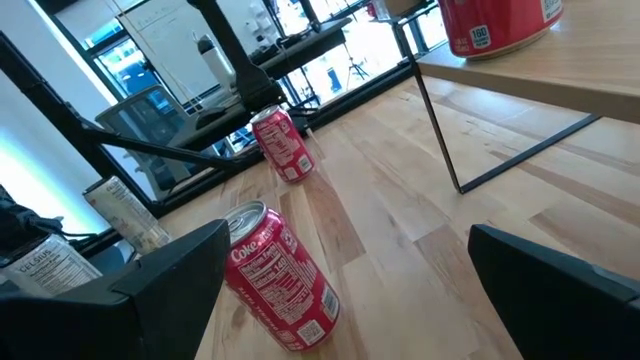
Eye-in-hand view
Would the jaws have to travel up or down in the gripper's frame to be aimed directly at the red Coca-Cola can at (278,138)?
down
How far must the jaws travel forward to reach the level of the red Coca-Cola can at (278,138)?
41.3 cm
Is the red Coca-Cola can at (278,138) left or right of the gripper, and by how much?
8.8 cm to the left
